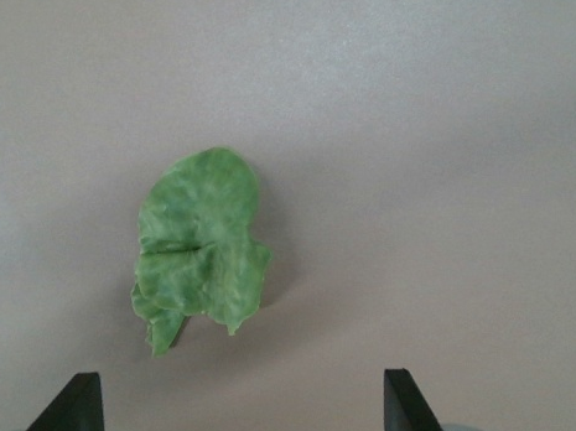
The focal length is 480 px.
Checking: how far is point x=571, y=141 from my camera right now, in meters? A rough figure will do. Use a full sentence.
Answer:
From where the picture was taken, point x=571, y=141 is about 0.31m away.
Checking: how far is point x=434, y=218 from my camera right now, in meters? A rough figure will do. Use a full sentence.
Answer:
From where the picture was taken, point x=434, y=218 is about 0.32m away.
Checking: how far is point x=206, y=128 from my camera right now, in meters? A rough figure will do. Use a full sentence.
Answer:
From where the picture was taken, point x=206, y=128 is about 0.30m away.
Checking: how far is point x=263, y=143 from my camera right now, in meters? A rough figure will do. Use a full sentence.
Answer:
From where the picture was taken, point x=263, y=143 is about 0.30m away.
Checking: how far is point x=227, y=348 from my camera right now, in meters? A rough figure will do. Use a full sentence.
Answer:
From where the picture was taken, point x=227, y=348 is about 0.33m away.
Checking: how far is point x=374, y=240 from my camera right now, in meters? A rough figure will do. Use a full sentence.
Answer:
From where the picture was taken, point x=374, y=240 is about 0.32m away.
